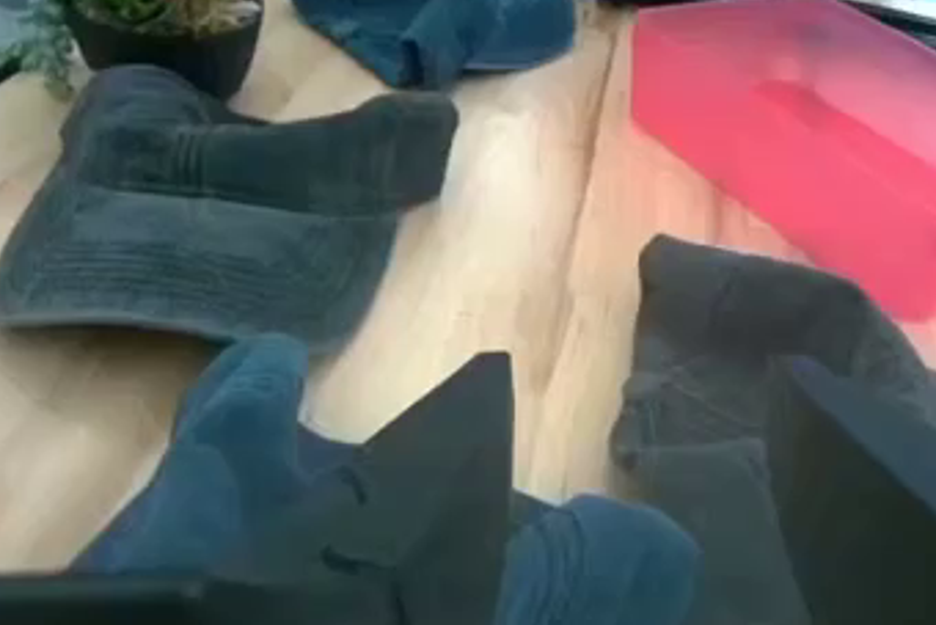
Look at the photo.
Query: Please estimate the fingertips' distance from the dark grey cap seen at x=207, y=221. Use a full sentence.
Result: The separation between the fingertips and the dark grey cap seen at x=207, y=221 measures 30.2 cm.
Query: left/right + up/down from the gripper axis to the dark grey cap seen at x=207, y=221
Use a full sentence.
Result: In the gripper's own frame, pointing the fingers straight at the dark grey cap seen at x=207, y=221 calls for a shift of 15.8 cm left and 6.6 cm down.
